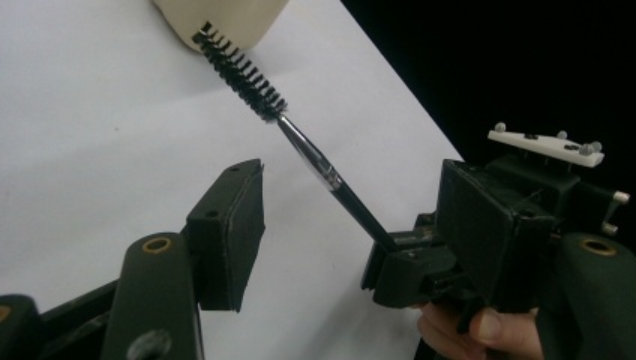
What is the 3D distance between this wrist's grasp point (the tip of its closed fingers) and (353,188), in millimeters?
202

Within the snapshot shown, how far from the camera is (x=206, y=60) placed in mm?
268

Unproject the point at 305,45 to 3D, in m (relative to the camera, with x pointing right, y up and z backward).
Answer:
(-0.015, 0.154, -0.373)

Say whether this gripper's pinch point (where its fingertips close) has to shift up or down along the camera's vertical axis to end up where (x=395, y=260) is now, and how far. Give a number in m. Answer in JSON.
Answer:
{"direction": "down", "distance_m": 0.031}

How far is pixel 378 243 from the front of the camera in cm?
13.4

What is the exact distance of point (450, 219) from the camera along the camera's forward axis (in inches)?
3.86

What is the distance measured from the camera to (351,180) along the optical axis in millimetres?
316

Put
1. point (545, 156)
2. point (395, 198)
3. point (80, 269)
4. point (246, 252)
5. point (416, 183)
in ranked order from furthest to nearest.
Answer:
point (416, 183), point (395, 198), point (545, 156), point (80, 269), point (246, 252)

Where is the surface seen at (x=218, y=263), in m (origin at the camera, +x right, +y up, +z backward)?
(-0.021, -0.018, -0.069)

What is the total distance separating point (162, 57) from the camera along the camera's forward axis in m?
0.241

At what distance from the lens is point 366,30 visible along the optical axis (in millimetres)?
575

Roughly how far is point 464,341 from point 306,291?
0.105m

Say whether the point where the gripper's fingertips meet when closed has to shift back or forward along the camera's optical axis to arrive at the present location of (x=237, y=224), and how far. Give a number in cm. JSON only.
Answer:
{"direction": "back", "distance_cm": 3.8}

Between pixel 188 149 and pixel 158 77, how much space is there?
0.060m

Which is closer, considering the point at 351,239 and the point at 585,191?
the point at 585,191

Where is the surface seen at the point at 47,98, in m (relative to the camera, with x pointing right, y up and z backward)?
(-0.149, 0.045, -0.178)

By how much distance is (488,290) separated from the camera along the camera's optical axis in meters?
0.078

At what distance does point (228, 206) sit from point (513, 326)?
179 millimetres

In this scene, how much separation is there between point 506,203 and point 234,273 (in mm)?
64

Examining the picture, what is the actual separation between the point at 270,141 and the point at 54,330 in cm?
22.3

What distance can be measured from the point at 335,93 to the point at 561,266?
1.066ft

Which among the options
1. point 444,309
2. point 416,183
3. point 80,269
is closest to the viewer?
point 80,269

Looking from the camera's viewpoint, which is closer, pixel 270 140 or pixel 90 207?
pixel 90 207

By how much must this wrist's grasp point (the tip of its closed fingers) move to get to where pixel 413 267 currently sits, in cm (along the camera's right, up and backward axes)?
(2.9, -3.4, -2.2)

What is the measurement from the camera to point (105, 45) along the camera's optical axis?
21.5 centimetres

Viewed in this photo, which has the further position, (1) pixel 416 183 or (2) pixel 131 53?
(1) pixel 416 183

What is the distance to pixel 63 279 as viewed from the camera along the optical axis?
0.147 meters
